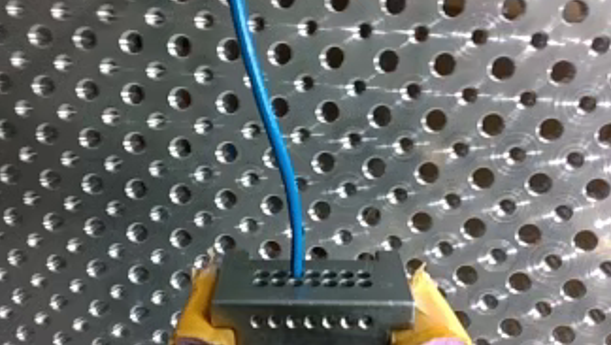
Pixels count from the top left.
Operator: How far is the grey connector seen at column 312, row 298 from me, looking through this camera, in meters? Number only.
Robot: 0.115
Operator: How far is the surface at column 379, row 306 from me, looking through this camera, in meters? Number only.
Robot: 0.114
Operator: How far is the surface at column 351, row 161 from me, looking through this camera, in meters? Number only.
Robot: 0.223
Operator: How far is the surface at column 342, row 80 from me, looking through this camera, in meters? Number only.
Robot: 0.216
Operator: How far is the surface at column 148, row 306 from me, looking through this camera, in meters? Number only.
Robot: 0.257
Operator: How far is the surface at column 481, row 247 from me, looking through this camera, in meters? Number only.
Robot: 0.221
